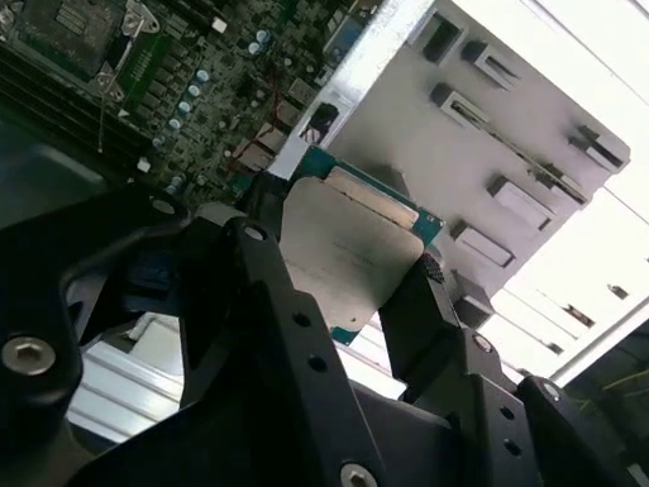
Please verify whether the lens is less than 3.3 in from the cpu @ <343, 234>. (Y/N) N
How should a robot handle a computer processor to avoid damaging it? Grip it gently by its edges and avoid touching the contacts on its underside.
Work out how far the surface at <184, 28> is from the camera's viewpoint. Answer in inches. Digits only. 13.6
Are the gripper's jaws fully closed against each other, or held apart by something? Held apart by an object
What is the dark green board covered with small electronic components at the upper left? A circuit board (motherboard)
